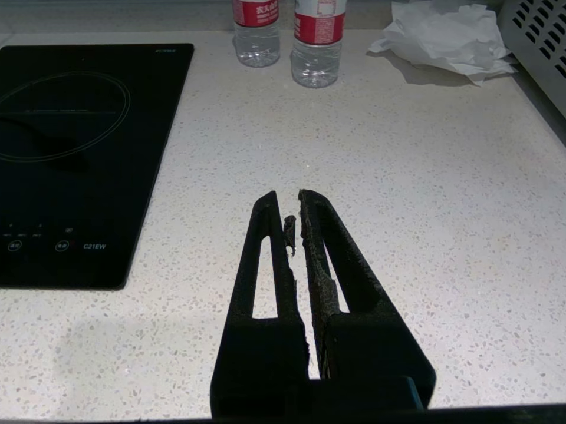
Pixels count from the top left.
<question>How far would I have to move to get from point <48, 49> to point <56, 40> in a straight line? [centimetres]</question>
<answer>3.3 centimetres.</answer>
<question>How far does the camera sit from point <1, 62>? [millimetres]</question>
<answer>549 millimetres.</answer>
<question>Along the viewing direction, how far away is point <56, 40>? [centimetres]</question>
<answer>59.7 centimetres.</answer>
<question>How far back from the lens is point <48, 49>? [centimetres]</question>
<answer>57.5 centimetres.</answer>
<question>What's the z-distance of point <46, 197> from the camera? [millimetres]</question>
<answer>382 millimetres.</answer>
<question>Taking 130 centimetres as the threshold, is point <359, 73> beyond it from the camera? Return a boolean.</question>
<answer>False</answer>
